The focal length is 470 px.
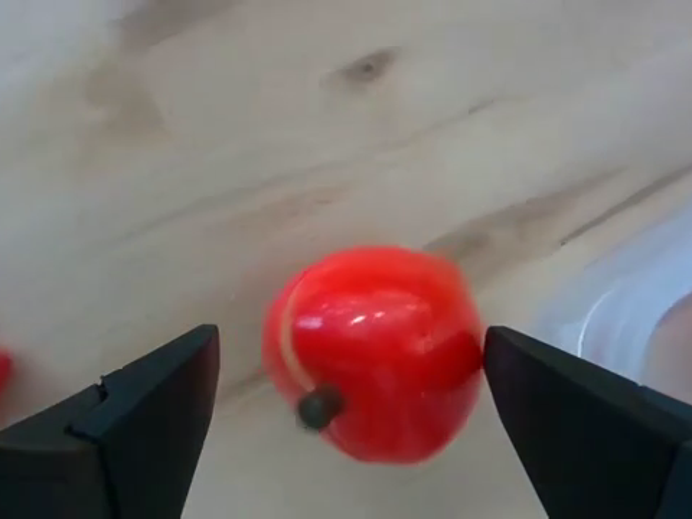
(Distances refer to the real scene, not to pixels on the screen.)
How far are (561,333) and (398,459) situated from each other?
8.8 centimetres

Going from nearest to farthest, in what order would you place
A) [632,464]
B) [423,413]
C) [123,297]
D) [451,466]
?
[632,464]
[423,413]
[123,297]
[451,466]

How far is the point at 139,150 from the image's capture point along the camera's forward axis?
14.1 centimetres

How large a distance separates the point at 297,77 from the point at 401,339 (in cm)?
9.3

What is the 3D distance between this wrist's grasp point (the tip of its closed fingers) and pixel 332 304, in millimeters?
11

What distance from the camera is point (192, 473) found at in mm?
87

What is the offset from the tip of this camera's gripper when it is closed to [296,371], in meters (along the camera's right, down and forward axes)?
(-0.014, 0.006, 0.000)

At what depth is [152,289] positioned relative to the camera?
143mm

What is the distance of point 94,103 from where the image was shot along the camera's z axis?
0.138 metres

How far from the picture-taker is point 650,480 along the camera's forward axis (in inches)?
2.52

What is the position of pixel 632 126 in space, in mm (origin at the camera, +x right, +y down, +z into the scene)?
(101, -47, 174)

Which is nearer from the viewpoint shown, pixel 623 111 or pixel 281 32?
pixel 281 32

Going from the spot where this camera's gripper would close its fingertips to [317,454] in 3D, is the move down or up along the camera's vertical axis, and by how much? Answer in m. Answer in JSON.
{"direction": "down", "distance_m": 0.045}

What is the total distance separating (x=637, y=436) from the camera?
66 millimetres

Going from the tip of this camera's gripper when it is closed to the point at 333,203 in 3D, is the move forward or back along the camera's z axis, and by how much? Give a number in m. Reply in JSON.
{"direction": "forward", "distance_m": 0.044}

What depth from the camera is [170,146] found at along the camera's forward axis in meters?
0.143

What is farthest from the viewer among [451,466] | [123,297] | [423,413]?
[451,466]

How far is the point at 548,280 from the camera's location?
16.9 cm

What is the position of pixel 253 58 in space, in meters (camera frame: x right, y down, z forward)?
(-0.030, -0.064, 0.147)

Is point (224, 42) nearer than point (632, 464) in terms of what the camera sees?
No

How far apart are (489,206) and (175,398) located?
0.407 ft

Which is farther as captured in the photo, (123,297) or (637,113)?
(637,113)

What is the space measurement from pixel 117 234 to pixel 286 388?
2.90 inches

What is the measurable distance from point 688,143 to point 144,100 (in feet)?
0.624

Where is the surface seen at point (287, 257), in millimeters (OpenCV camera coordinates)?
(-19, -1, 151)

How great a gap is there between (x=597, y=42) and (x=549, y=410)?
0.143 meters

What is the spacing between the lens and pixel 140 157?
14.1 centimetres
